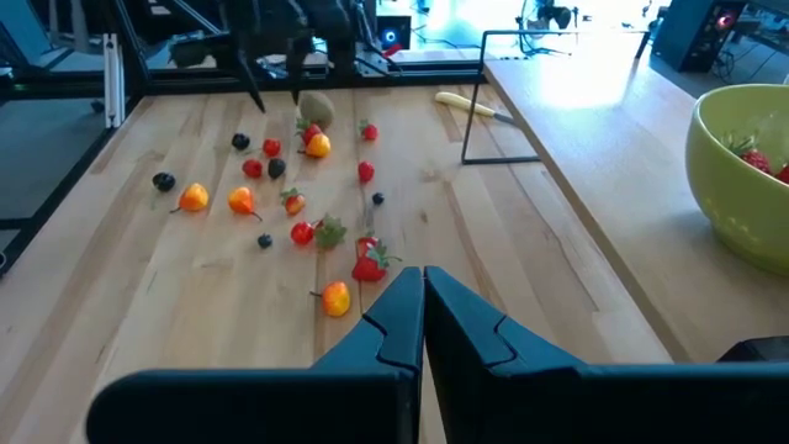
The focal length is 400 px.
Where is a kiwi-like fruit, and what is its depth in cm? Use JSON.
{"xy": [317, 106], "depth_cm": 60.9}
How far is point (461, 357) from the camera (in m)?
0.075
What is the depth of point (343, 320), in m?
0.375
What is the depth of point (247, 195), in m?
0.474
